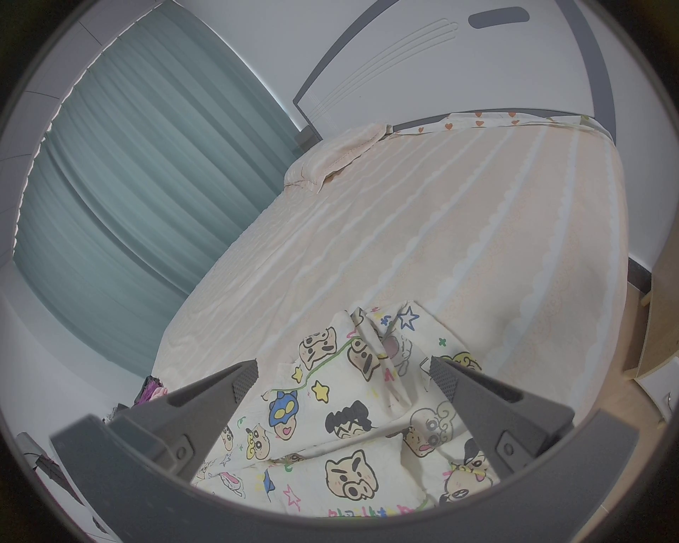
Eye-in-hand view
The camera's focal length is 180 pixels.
What depth would a depth sensor at the camera report for the point at (273, 208), in inches?
Answer:
38.0 in
Looking at this photo, what's the depth of the point at (198, 173), in inches?
Answer:
43.0 in
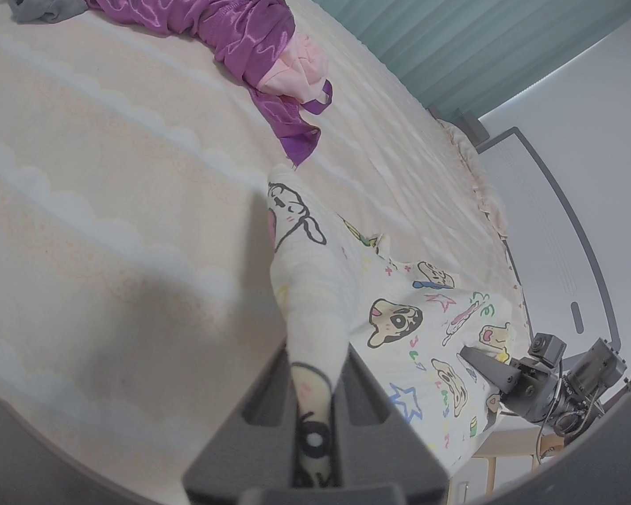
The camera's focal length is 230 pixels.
What depth would a depth sensor at the camera report for the point at (409, 191), in inches?
Answer:
13.7 in
Looking at this photo, what's the depth of the point at (382, 160), in inches?
Answer:
12.5 in
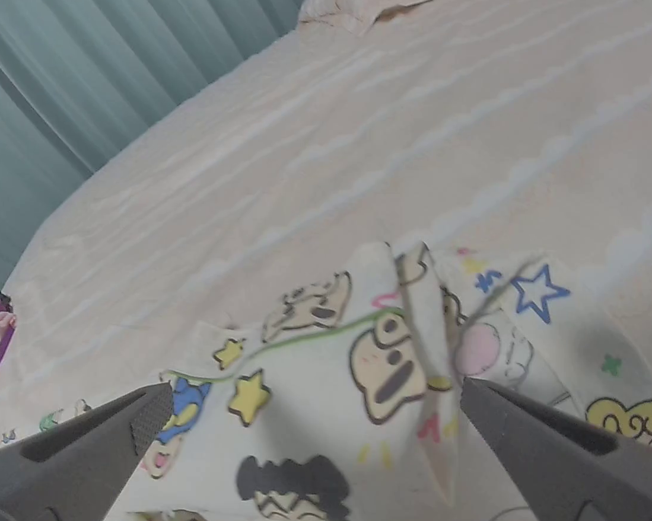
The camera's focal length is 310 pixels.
What depth would a depth sensor at the camera report for the point at (515, 19), in inches?
Answer:
11.5 in
Looking at this photo, what's the depth of the point at (262, 71), in inches?
Answer:
26.8 in
